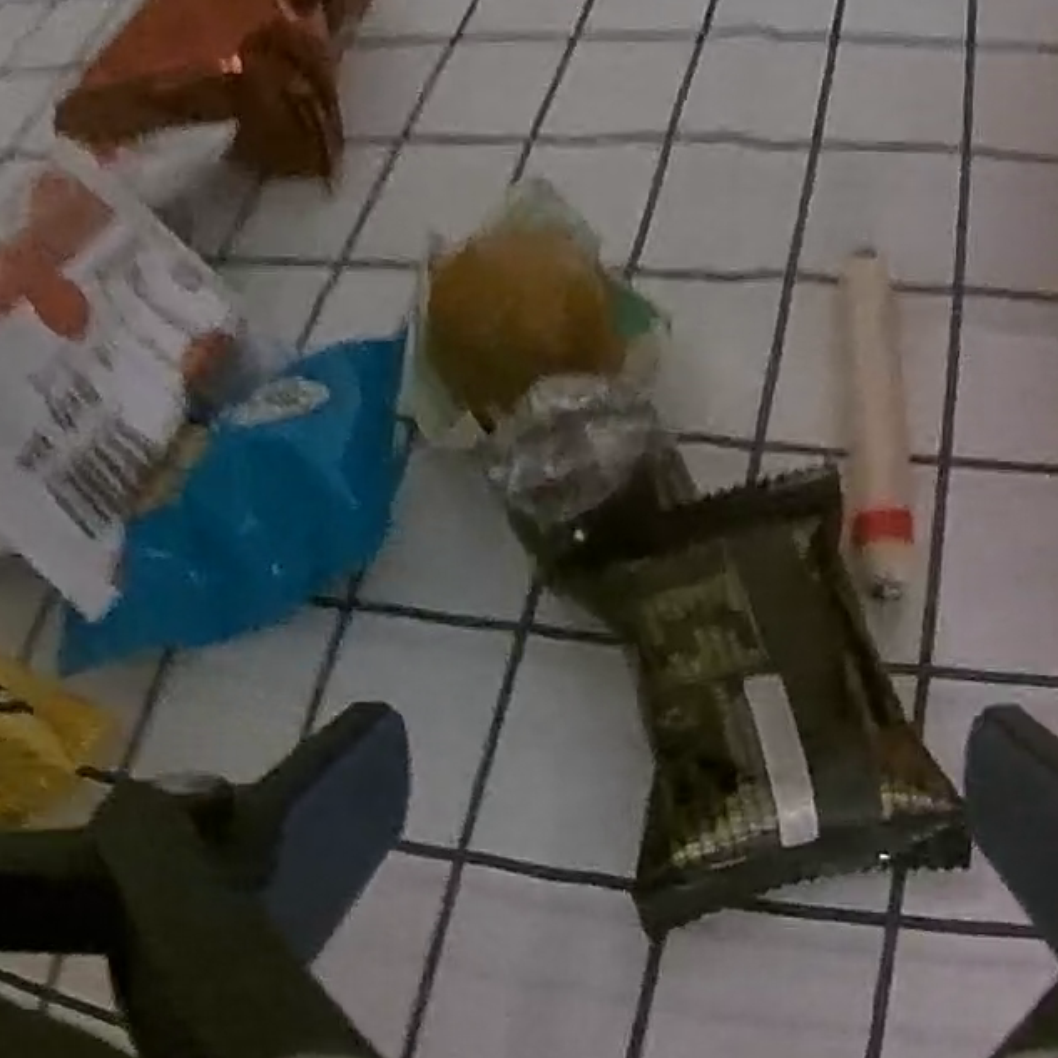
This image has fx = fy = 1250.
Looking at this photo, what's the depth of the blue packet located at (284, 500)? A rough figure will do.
Depth: 22 cm.
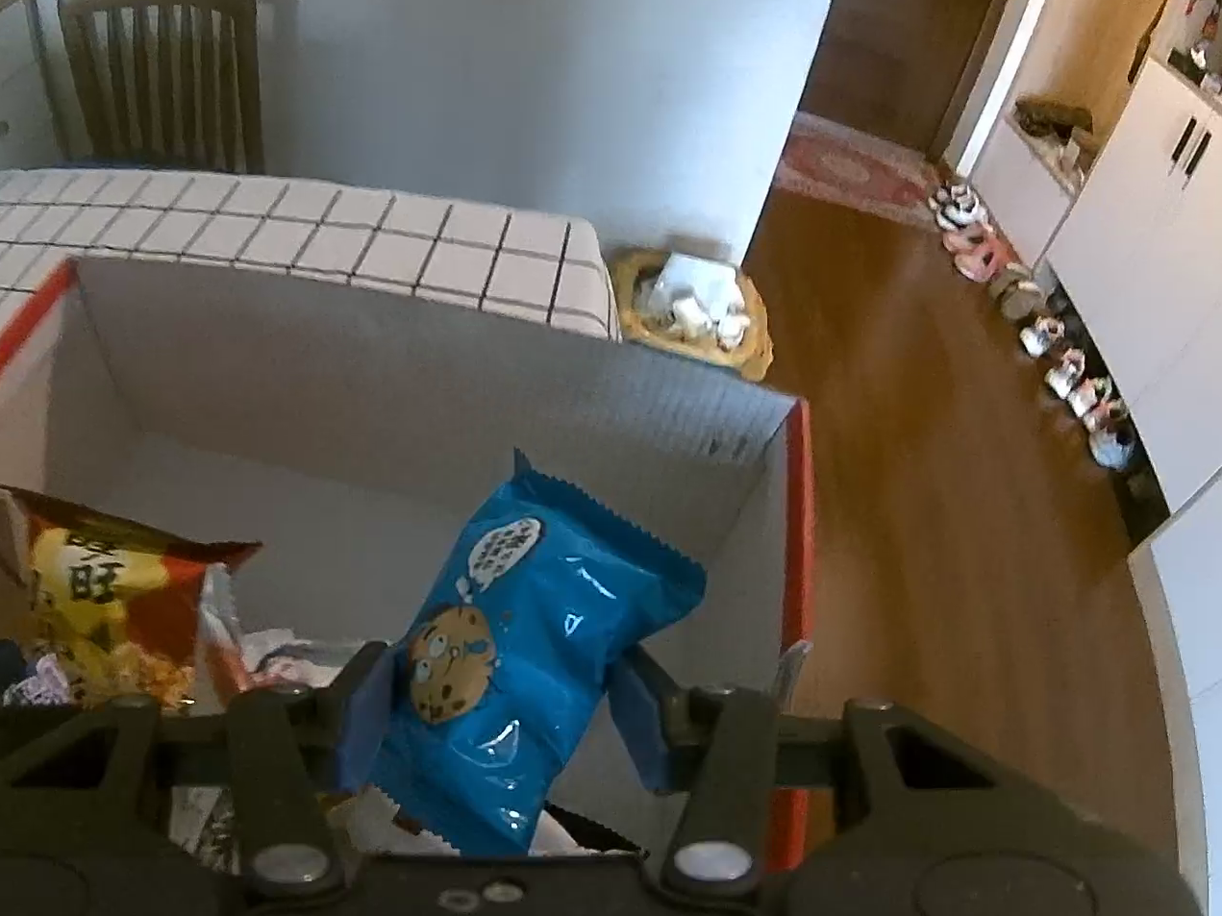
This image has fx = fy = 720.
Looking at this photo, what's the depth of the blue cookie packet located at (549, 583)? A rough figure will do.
Depth: 14 cm.
